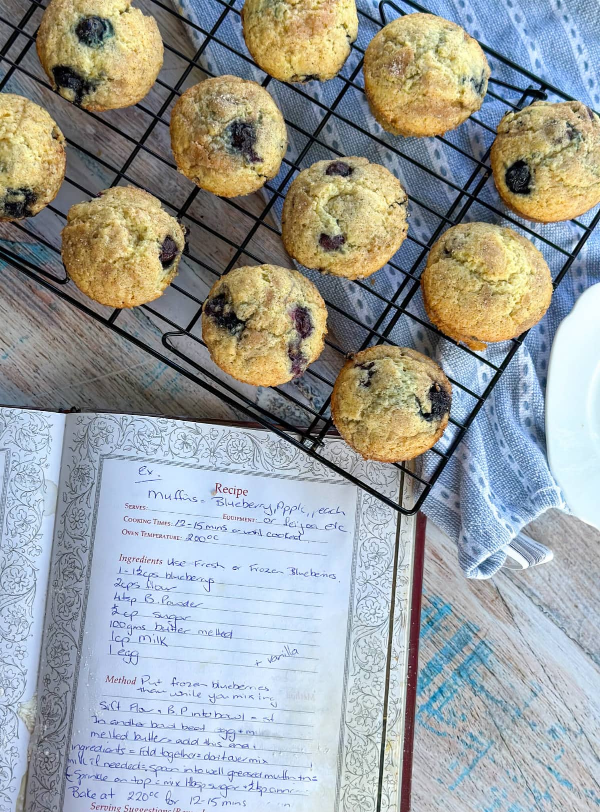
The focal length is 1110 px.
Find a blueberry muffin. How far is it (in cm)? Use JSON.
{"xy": [484, 284], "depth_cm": 59.2}
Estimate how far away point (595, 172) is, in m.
0.591
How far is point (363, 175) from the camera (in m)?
0.592
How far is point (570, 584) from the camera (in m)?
0.670
